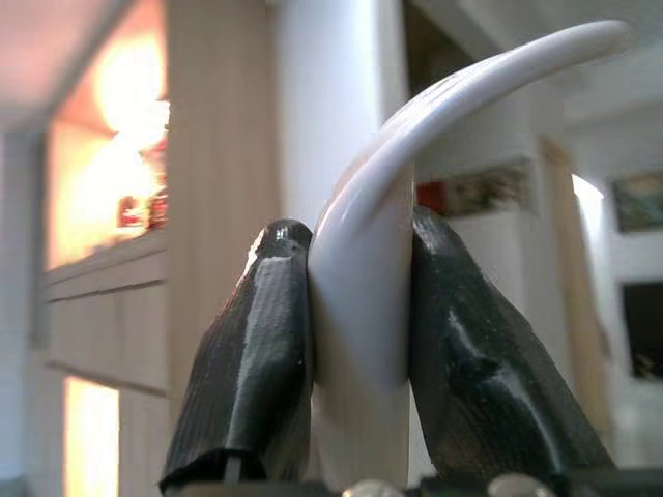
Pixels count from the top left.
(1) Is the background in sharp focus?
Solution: No, the background is blurry.
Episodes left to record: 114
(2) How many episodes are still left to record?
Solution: 114 episodes
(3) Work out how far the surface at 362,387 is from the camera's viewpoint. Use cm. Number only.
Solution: 7.9
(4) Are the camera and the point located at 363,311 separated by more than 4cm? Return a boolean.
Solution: True
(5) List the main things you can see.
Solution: Curved white object, dark gripper fingers, cabinet, lit shelf, walls, wall pictures
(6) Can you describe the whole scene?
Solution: A smooth, curved white object is held between two dark gripper fingers in the foreground. Behind it is a blurry indoor room with pale walls, a wooden cabinet with a brightly lit shelf on the left, and pictures on the right.
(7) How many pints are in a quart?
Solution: 2 pints
